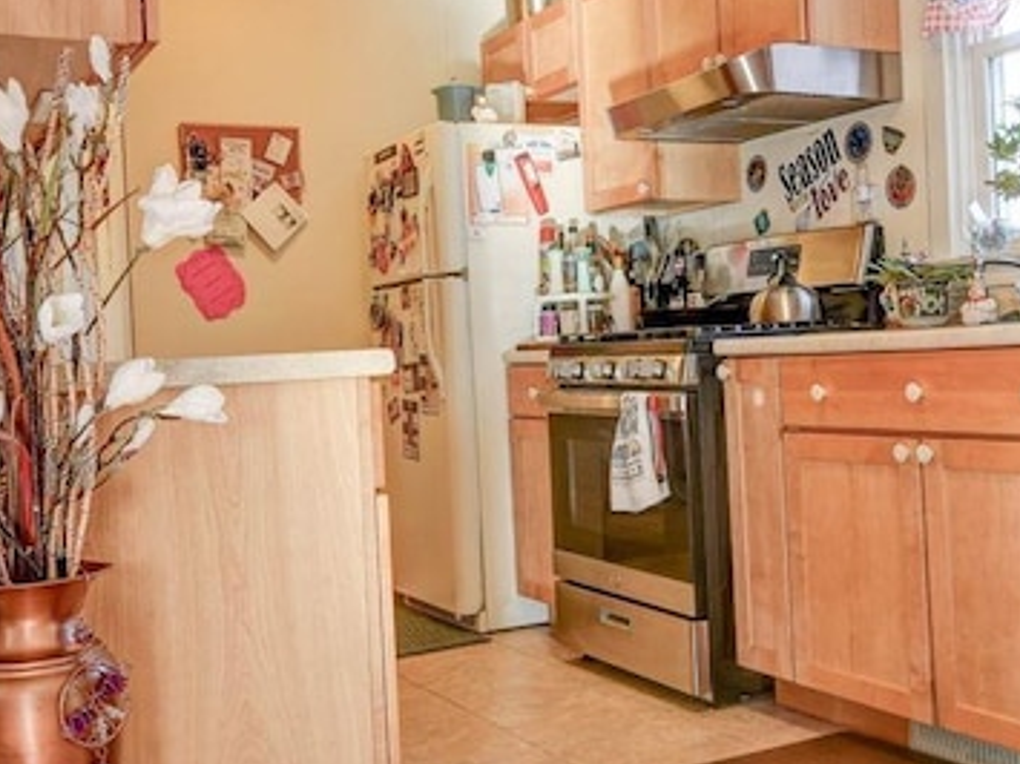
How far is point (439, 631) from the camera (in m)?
4.31
